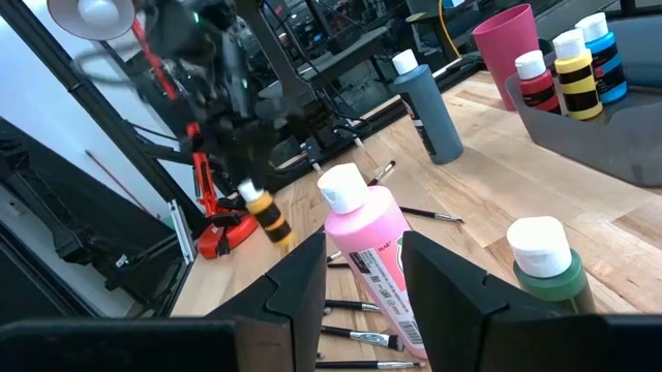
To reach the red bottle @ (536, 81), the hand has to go right.
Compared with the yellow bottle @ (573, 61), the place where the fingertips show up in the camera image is lower.
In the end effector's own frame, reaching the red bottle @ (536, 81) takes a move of 217 millimetres to the right, 35 millimetres up and 303 millimetres forward.
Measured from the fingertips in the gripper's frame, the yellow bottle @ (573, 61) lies 253 millimetres to the right, 57 millimetres up and 300 millimetres forward.
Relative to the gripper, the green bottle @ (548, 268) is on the right.
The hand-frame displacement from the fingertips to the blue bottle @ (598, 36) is 287 millimetres to the right, 83 millimetres up and 319 millimetres forward.
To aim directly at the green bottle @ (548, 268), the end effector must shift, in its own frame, down.
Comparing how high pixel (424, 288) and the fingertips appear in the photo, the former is lower.
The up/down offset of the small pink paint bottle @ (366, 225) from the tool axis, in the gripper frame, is 37 millimetres down.
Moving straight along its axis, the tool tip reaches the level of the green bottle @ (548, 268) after 47 millimetres.
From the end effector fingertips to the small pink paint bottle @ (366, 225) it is 92 millimetres.
